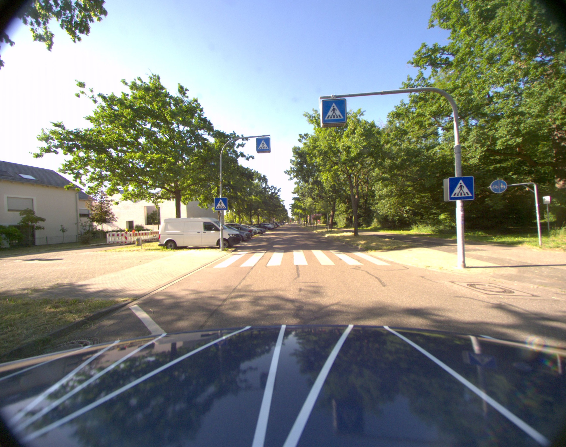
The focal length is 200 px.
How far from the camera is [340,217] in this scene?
45.6m

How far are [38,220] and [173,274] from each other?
25493 mm

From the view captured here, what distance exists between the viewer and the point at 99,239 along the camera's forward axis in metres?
26.1

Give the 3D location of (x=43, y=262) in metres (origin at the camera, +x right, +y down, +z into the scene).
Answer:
(-12.25, 1.87, 10.12)

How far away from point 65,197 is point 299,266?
3282 centimetres

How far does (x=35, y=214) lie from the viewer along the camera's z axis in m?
20.3

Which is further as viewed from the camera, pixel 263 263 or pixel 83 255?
pixel 83 255

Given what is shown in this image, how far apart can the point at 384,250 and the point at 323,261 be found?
453cm

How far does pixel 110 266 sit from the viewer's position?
8.75m

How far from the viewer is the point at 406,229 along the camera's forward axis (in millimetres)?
25571

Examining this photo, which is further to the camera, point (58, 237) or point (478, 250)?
point (58, 237)

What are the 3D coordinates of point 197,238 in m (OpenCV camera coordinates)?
(-5.50, 0.80, 12.59)

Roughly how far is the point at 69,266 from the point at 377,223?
3304cm

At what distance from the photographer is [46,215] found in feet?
75.1

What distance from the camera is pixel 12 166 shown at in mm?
23053

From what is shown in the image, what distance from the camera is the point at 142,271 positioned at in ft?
25.4

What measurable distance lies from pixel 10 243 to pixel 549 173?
157ft

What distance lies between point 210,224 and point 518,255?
15075 millimetres

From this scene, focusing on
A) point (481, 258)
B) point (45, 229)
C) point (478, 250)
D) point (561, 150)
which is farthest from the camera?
point (45, 229)

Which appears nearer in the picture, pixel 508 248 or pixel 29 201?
pixel 508 248

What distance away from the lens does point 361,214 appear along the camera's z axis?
3685cm

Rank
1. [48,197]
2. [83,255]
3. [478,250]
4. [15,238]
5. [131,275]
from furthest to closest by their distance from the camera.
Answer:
[48,197] → [15,238] → [83,255] → [478,250] → [131,275]

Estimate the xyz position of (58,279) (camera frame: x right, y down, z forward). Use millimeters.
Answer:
(-7672, 1821, 6760)
